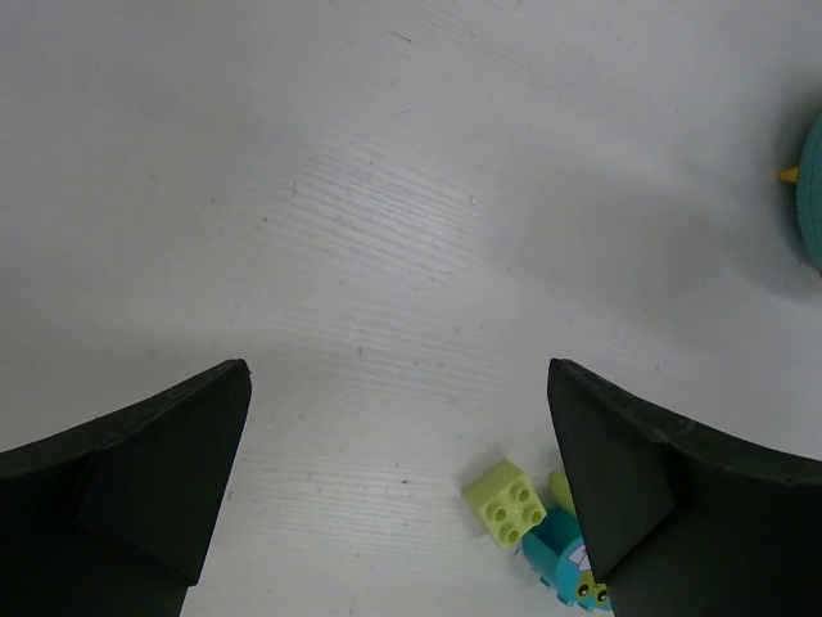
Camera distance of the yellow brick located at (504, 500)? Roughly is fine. It's roughly 26 centimetres from the lens.
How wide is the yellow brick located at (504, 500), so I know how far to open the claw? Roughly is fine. 3 centimetres
